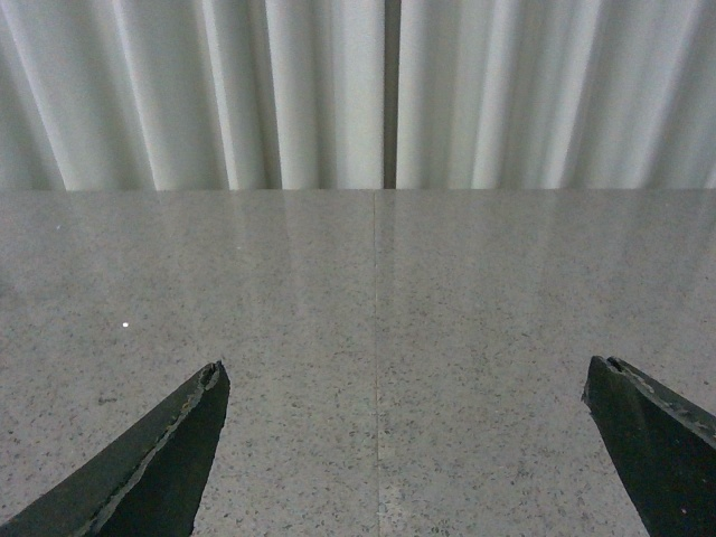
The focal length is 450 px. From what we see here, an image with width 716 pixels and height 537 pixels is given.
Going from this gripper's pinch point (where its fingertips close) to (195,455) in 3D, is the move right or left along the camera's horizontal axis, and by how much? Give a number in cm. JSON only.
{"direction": "left", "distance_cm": 3.9}

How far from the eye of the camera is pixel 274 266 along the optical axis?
48.3 centimetres

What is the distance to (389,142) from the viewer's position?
680 mm

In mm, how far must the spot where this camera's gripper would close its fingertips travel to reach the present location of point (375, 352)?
263

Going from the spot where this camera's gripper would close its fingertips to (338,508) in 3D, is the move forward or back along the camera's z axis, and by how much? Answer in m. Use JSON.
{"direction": "forward", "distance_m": 0.146}

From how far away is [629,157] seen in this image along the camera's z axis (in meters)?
0.691

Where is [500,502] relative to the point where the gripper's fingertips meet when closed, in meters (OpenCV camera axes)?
(0.072, 0.106, 0.148)

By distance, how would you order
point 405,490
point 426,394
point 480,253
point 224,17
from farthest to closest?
point 224,17 → point 480,253 → point 426,394 → point 405,490

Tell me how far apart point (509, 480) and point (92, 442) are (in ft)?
0.859

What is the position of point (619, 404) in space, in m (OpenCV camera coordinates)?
(0.053, 0.026, 0.089)

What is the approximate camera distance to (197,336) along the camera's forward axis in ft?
1.243

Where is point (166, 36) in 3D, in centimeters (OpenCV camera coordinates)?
(-27.0, -33.4, 62.0)

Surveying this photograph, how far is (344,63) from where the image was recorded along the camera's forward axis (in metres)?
0.625

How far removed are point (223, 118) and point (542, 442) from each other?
59.4 centimetres

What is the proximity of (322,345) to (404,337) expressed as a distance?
0.226 ft

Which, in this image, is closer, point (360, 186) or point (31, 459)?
point (31, 459)

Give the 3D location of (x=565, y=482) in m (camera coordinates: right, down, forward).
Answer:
(0.122, 0.123, 0.259)

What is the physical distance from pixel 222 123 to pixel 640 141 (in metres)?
0.635

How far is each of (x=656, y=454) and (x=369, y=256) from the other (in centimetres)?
42.8

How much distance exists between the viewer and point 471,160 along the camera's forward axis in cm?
69.6

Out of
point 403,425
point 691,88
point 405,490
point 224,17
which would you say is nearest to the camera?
point 405,490

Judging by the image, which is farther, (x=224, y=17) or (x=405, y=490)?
(x=224, y=17)

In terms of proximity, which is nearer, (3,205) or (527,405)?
(527,405)

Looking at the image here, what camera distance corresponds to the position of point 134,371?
0.341m

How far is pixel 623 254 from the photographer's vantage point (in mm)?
502

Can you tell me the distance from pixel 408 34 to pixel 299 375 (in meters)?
0.480

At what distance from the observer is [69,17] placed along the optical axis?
2.007ft
